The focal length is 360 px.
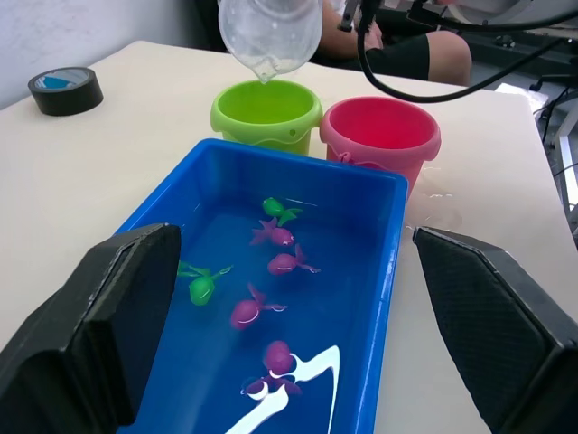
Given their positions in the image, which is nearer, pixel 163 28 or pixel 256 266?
pixel 256 266

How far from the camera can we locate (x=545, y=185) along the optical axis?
1.450 feet

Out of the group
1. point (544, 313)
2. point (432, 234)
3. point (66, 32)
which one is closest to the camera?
point (544, 313)

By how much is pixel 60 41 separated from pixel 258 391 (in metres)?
0.766

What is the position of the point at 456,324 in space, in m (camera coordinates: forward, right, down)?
(0.080, 0.038, 0.025)

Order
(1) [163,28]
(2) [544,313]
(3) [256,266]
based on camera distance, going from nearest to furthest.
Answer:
(2) [544,313] < (3) [256,266] < (1) [163,28]

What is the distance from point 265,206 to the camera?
350mm

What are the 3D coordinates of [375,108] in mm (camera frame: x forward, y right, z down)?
(398, 98, -120)

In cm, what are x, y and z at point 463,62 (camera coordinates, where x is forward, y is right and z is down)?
(90.1, 44.9, -39.0)

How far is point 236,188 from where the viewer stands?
0.357 meters

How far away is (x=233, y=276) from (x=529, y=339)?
256 millimetres

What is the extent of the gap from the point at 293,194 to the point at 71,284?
281mm

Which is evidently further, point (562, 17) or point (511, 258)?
point (562, 17)

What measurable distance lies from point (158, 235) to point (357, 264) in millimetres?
251

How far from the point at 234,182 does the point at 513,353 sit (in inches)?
12.24

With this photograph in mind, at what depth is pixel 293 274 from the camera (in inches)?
11.90

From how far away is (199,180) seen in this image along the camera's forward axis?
0.336 m

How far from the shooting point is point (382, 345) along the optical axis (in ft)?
0.638

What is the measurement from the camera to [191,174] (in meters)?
0.323

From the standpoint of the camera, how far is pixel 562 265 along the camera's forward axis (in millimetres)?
344

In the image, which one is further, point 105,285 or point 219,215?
point 219,215

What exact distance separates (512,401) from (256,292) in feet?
0.765

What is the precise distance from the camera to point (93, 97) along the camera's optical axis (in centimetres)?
59.5
